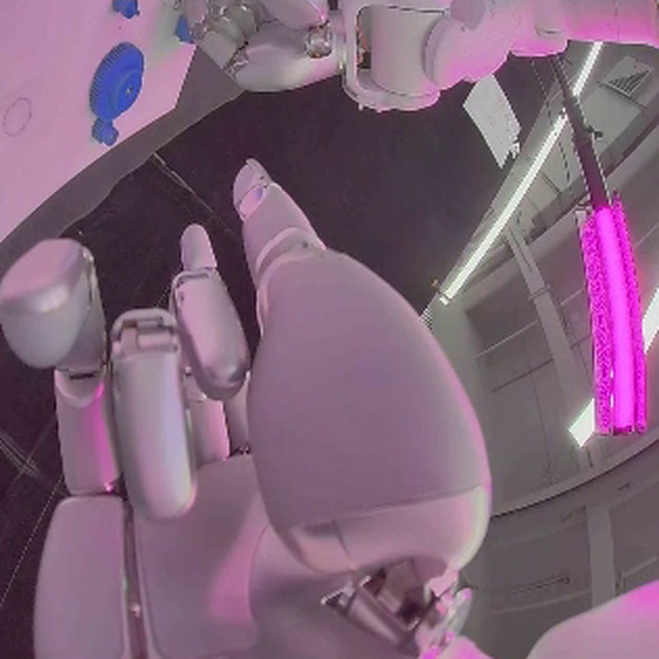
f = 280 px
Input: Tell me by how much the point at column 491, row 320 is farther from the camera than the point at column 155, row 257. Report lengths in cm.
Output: 209.3 centimeters.
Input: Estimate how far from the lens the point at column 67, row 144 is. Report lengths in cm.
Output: 14.5 centimeters.
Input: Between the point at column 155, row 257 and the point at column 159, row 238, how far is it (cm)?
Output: 5.8 centimeters.
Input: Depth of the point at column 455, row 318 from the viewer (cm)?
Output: 280.0 centimeters.
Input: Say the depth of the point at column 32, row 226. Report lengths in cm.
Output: 15.0 centimeters.
